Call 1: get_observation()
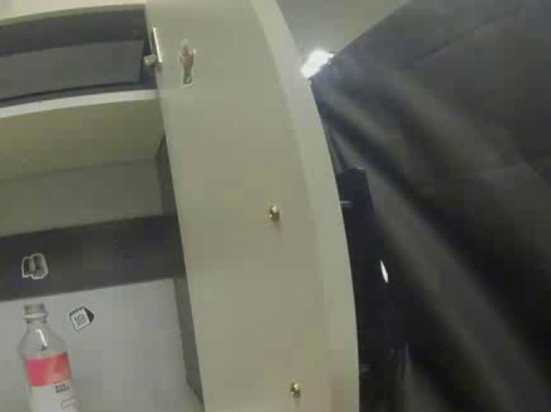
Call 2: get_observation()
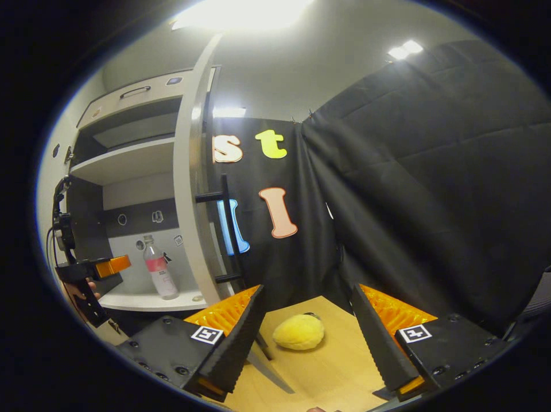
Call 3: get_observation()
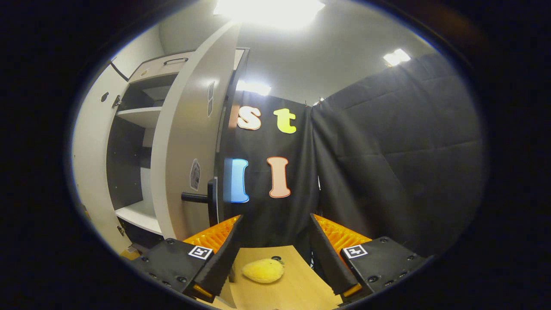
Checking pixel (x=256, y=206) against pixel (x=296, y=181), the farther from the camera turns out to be pixel (x=296, y=181).
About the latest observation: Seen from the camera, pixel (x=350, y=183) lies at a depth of sixty-nine centimetres.
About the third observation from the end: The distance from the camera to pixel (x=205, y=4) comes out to twenty-six centimetres.
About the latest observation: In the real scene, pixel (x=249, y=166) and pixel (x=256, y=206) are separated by twenty-eight centimetres, point to point.
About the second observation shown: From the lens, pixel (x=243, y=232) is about eighty-six centimetres away.
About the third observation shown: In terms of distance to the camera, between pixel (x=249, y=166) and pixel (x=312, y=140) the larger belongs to pixel (x=312, y=140).
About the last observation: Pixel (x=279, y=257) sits sixty-two centimetres from the camera.
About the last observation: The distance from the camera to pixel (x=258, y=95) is one hundred eleven centimetres.
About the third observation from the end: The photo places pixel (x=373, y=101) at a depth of one hundred sixteen centimetres.
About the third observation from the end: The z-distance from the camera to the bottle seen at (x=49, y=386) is thirty-seven centimetres.
